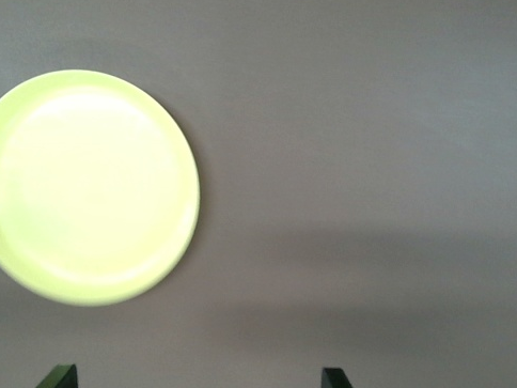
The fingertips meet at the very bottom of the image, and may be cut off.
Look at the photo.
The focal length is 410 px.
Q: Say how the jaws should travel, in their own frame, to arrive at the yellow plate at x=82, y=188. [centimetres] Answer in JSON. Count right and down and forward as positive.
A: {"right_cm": -11.0, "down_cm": -7.0, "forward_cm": 18.7}
